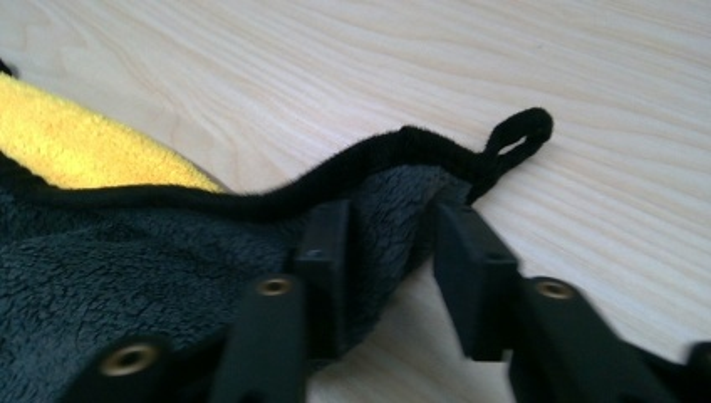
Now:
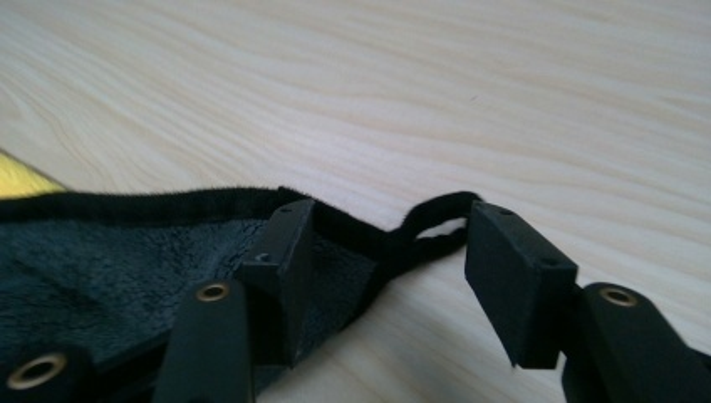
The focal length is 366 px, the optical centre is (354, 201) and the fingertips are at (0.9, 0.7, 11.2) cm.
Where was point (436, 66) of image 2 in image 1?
[503, 14]
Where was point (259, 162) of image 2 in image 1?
[329, 97]
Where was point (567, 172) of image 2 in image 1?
[634, 119]
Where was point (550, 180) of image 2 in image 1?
[617, 126]
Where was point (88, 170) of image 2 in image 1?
[158, 97]
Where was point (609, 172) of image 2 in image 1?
[675, 121]
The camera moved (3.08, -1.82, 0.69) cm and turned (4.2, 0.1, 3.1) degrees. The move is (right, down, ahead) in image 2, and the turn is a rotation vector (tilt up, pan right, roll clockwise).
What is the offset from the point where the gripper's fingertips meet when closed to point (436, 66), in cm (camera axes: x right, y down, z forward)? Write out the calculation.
Same point in image 1: (503, 14)
Lens distortion: small
Corrected for the turn = (503, 14) rotated by (-4.2, -0.1, -3.1) degrees = (488, 39)
Parallax in x = 488 − 436 = 52 px
Pixels from centre = 488 − 354 = 134 px
Depth = (focal length × move right − pixels from centre × move ahead) / parallax = (366 × 3.08 − 134 × 0.69) / 52 = (1127.28 − 92.46) / 52 = 1034.82 / 52 = 19.9 cm
Right of the camera = (x − centre x) × depth / focal length = (436 − 354) × 19.9 / 366 = 4.5 cm
Down from the camera = (y − centre y) × depth / focal length = (66 − 201) × 19.9 / 366 = -7.3 cm
From the fingertips = (right, down, depth) − fingertips = (4.5, -7.3, 19.9) − (0.9, 0.7, 11.2) = (3.6, -8.0, 8.7) cm
If I closed now, would that point be between the fingertips? no
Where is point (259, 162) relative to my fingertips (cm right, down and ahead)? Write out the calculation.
Same point in image 1: (329, 97)
Lens distortion: small
Corrected for the turn = (329, 97) rotated by (-4.2, -0.1, -3.1) degrees = (324, 127)
Parallax in x = 324 − 259 = 65 px
Pixels from centre = 324 − 354 = -30 px
Depth = (focal length × move right − pixels from centre × move ahead) / parallax = (366 × 3.08 − (-30) × 0.69) / 65 = (1127.28 − (-20.7)) / 65 = 1147.98 / 65 = 17.7 cm
Right of the camera = (x − centre x) × depth / focal length = (259 − 354) × 17.7 / 366 = -4.6 cm
Down from the camera = (y − centre y) × depth / focal length = (162 − 201) × 17.7 / 366 = -1.9 cm
From the fingertips = (right, down, depth) − fingertips = (-4.6, -1.9, 17.7) − (0.9, 0.7, 11.2) = (-5.5, -2.6, 6.5) cm
If I closed now, would that point be between the fingertips? no
